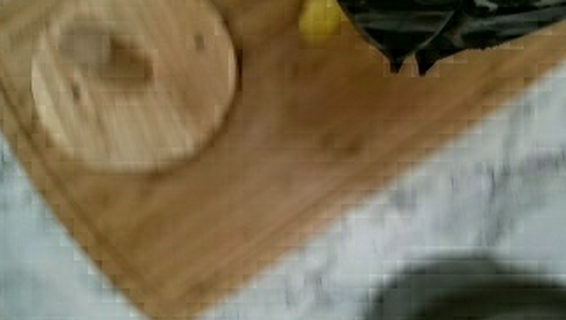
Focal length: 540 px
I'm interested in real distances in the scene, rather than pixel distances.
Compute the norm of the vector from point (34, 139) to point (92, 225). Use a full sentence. Point (92, 225) lies at a distance from point (34, 139) of about 7.8 centimeters.
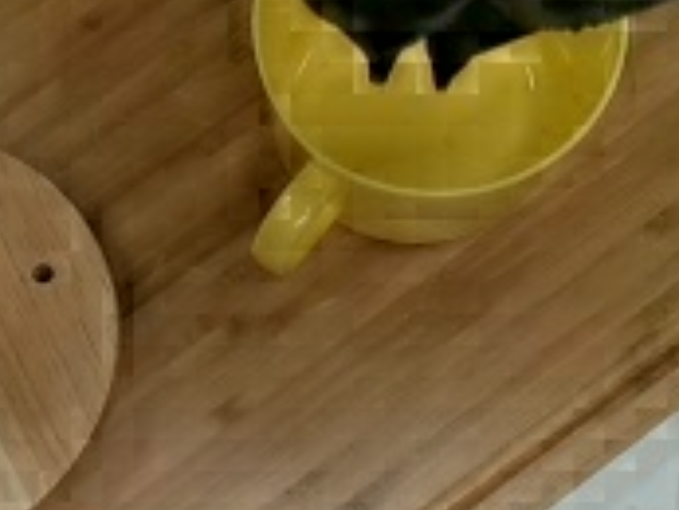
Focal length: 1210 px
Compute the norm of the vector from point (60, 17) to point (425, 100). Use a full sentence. Point (425, 100) lies at a distance from point (60, 17) of about 13.8 centimeters.
